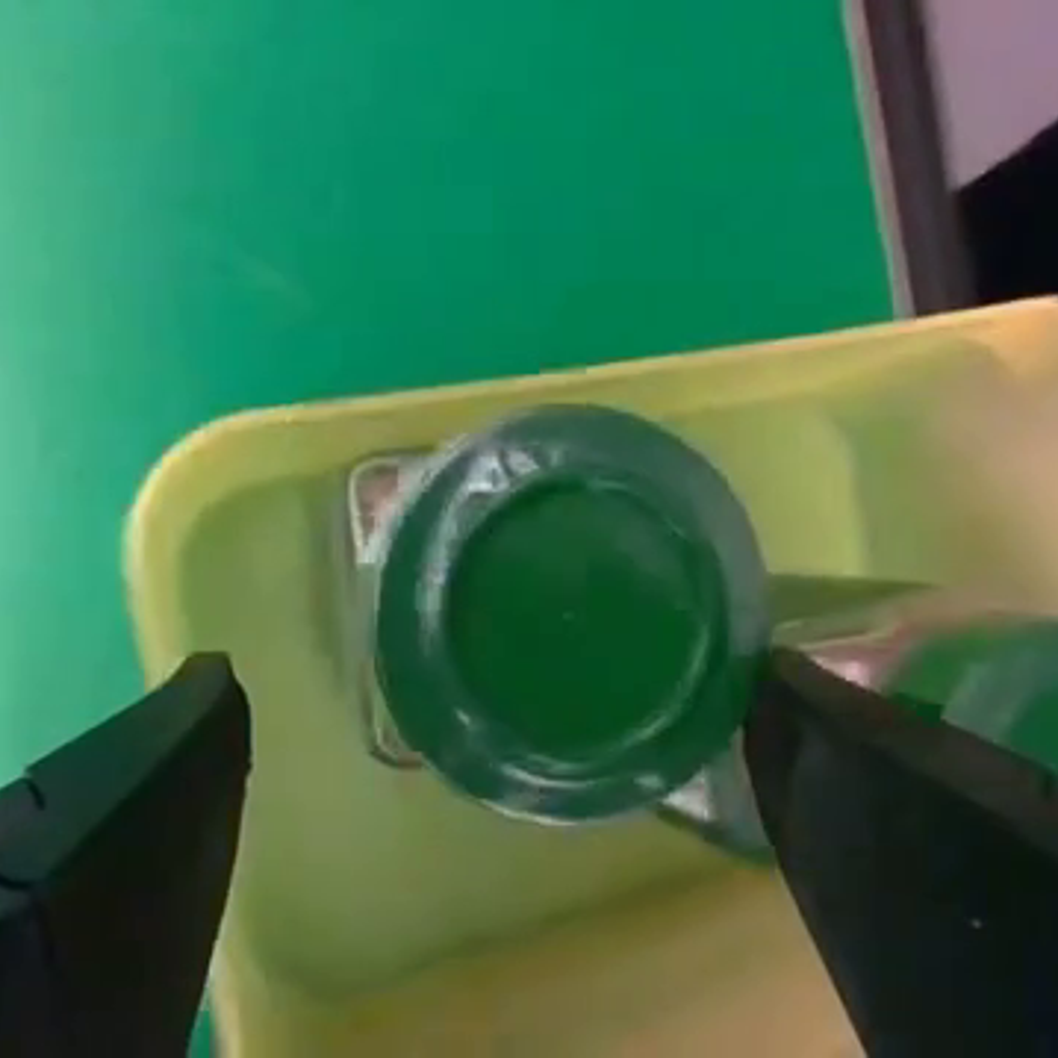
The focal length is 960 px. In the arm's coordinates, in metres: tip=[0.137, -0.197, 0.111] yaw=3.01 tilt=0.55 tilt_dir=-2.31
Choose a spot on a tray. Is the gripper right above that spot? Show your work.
Tray: pixel (251, 502)
Going straight down, the gripper lands at: (494, 704)
Offset right in the picture ≈ -0.013 m
Offset up in the picture ≈ 0.035 m
Picture right, in the arm's axes = (cos(yaw), sin(yaw)) = (cos(3.01), sin(3.01)) = (-0.991, 0.131)
Picture up, in the arm's axes = (-sin(yaw), cos(yaw)) = (-0.131, -0.991)
Move = offset right × picture right + offset up × picture up = -0.013 × (-0.991, 0.131) + 0.035 × (-0.131, -0.991) = (0.008, -0.036) m
Goal = tip + move = (0.137, -0.197) + (0.008, -0.036) = (0.145, -0.233) m
Length of the move = √(0.008² + (-0.036)²) = 0.037 m
Lined up (within 0.02 m)? 0.037 ≥ 0.02, so no
